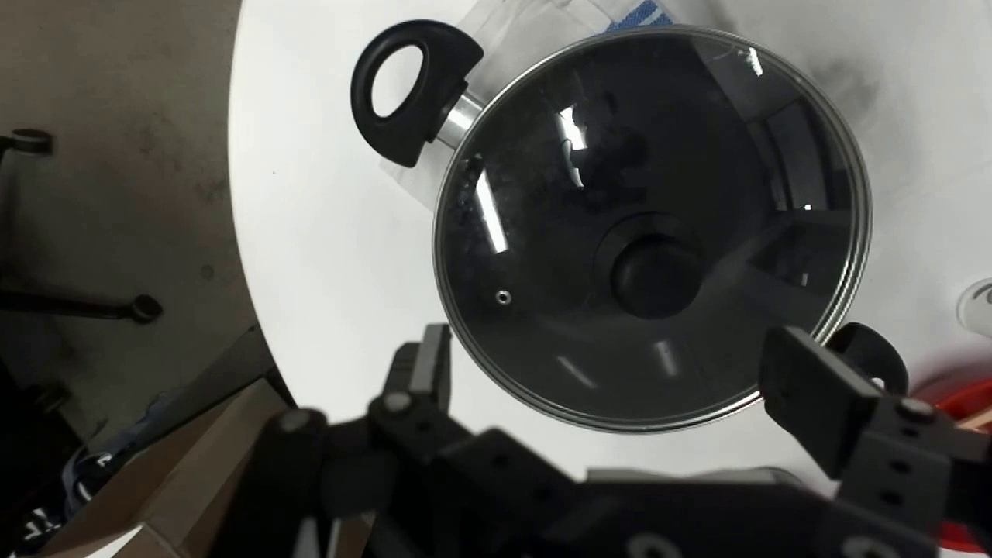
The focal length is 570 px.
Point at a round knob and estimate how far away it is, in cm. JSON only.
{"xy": [656, 277], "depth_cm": 28.3}
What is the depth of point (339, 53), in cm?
40.5
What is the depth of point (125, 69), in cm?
106.2
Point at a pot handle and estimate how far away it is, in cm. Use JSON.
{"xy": [397, 132], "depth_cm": 32.1}
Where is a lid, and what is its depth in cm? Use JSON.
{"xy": [652, 214], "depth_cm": 30.4}
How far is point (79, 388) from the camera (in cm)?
132.3
